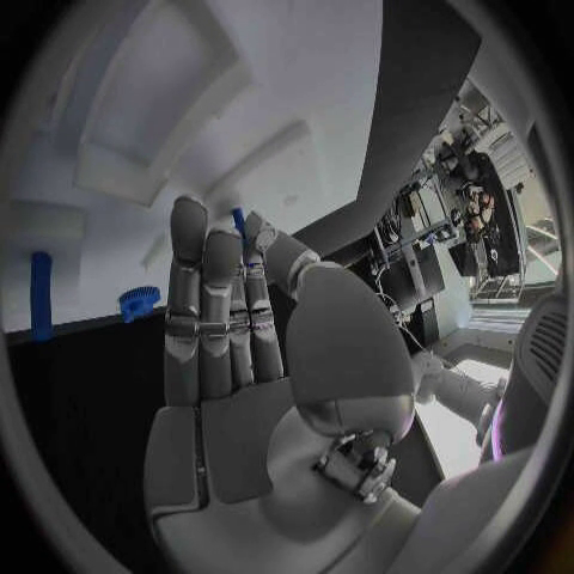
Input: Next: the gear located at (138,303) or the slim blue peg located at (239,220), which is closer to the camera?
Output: slim blue peg
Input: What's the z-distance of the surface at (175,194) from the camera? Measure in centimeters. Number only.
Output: 8.2
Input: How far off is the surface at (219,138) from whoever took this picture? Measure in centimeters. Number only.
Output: 6.5
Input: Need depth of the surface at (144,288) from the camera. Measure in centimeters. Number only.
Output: 16.4
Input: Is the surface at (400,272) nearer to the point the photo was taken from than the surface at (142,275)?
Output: no
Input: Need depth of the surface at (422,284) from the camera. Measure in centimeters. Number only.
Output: 92.6
